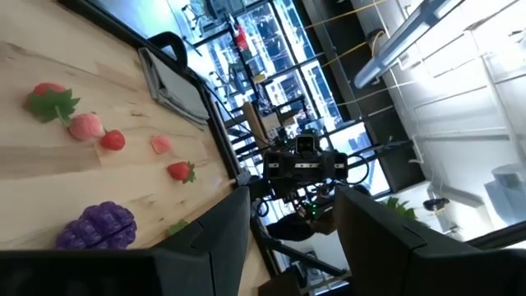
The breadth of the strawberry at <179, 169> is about 39mm.
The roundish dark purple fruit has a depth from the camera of 215mm.
